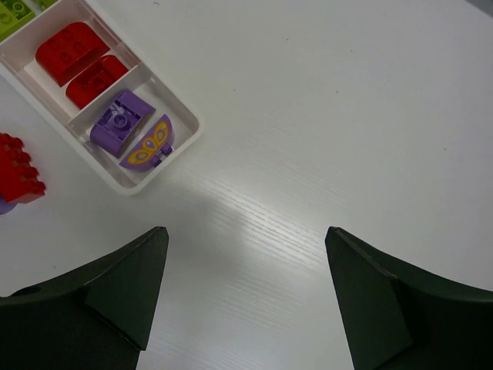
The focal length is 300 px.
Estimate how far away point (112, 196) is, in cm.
30.4
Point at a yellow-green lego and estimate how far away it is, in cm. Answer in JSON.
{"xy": [18, 17], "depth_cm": 28.8}
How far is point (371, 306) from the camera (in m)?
0.094
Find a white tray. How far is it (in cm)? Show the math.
Position in the image: (65, 122)
Opposite edges: (56, 130), (141, 51)
Size in pixels = √((141 − 56)² + (130 − 51)²) = 116 px
True size ≈ 9.6 cm
Distance = focal length × true size ÷ size in pixels = 300 × 9.6 ÷ 116 = 24.8 cm
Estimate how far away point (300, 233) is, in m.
0.331
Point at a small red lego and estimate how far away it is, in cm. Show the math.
Position in the image: (67, 53)
Opposite edges: (45, 70), (94, 32)
Size in pixels = √((94 − 45)² + (70 − 32)²) = 62 px
True size ≈ 6.0 cm
Distance = focal length × true size ÷ size in pixels = 300 × 6.0 ÷ 62 = 29.0 cm
